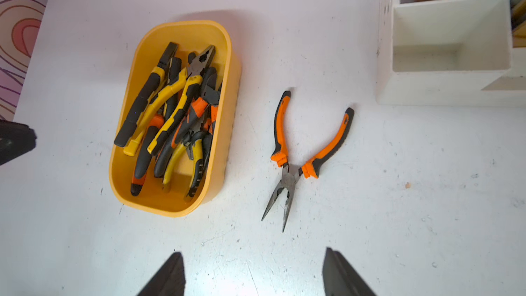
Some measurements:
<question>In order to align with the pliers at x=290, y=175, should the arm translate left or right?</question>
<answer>right</answer>
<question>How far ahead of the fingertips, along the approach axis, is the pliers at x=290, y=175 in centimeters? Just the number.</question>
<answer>18.3</answer>
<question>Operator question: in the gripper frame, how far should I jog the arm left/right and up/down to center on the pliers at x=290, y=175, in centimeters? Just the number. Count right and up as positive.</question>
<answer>[3.7, -9.4]</answer>
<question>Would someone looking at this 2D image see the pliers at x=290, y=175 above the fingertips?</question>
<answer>yes</answer>
